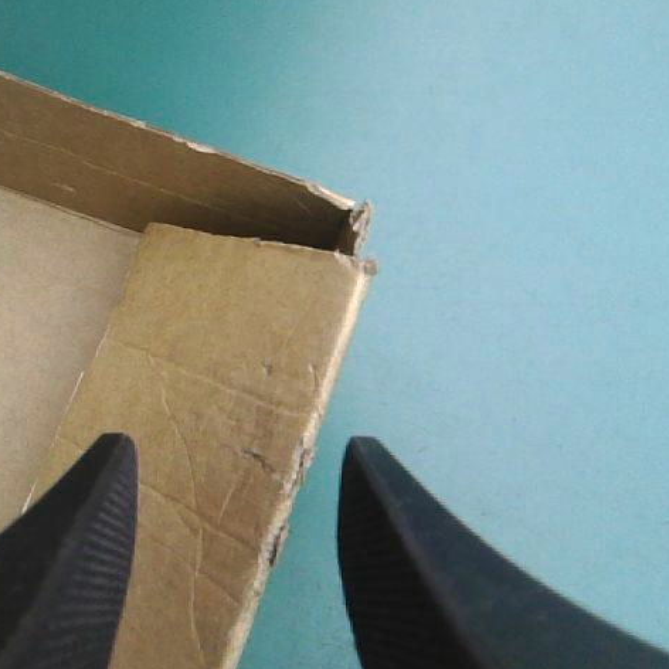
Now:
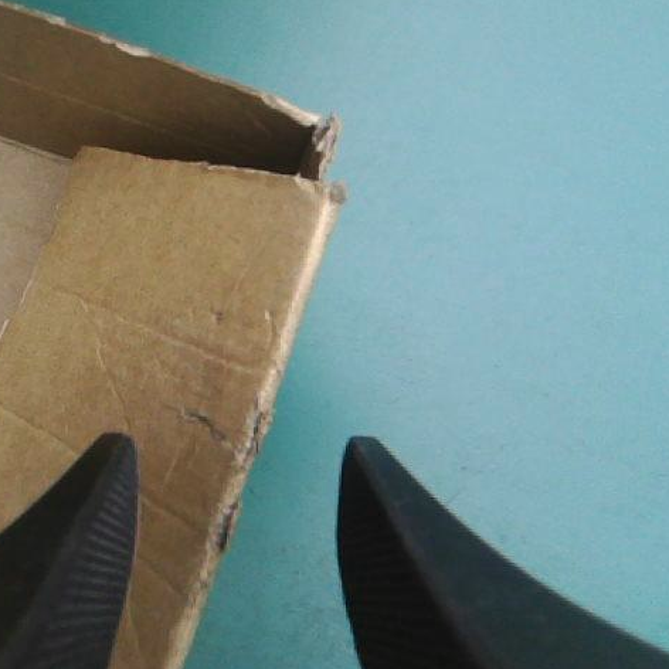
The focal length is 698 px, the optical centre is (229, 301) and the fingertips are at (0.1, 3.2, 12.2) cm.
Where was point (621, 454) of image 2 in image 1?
[629, 502]
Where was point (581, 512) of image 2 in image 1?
[593, 556]
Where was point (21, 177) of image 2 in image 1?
[91, 247]
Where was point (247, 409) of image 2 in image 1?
[293, 446]
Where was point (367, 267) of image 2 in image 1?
[397, 328]
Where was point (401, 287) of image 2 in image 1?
[427, 345]
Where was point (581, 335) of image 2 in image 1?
[592, 391]
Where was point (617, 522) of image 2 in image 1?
[626, 566]
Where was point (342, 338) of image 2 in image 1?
[374, 391]
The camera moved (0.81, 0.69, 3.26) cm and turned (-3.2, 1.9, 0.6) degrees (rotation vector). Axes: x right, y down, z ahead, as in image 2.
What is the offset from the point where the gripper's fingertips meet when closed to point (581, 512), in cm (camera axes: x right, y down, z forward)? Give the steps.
Same point in image 1: (593, 556)
Lens distortion: small
Without the rotation = (593, 556) rotated by (3.2, -1.9, -0.6) degrees = (560, 505)
Disparity in x = 560 - 581 = -21 px
Pixels from centre = 560 - 229 = 331 px
Depth = (focal length × move right - pixels from centre × move ahead) / disparity = (698 × 0.81 - 331 × 3.26) / (-21) = (565.38 - 1079.06) / (-21) = -513.68 / (-21) = 24.5 cm
Right of the camera ≈ 12.2 cm
Down from the camera ≈ 7.3 cm
Offset = (right, down, depth) - fingertips = (12.2, 7.3, 24.5) - (0.1, 3.2, 12.2) = (12.1, 4.1, 12.3) cm
Between the fingers? no
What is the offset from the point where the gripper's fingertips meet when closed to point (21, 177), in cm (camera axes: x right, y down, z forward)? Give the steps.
Same point in image 1: (91, 247)
Lens distortion: small
Without the rotation = (91, 247) rotated by (3.2, -1.9, -0.6) degrees = (65, 209)
Disparity in x = 65 - 21 = 44 px
Pixels from centre = 65 - 229 = -164 px
Depth = (focal length × move right - pixels from centre × move ahead) / disparity = (698 × 0.81 - (-164) × 3.26) / 44 = (565.38 - (-534.64)) / 44 = 1100.02 / 44 = 25.0 cm
Right of the camera = (x - centre x) × depth / focal length = (21 - 229) × 25.0 / 698 = -7.4 cm
Down from the camera = (y - centre y) × depth / focal length = (177 - 301) × 25.0 / 698 = -4.4 cm
Offset = (right, down, depth) - fingertips = (-7.4, -4.4, 25.0) - (0.1, 3.2, 12.2) = (-7.5, -7.6, 12.8) cm
Between the fingers? no
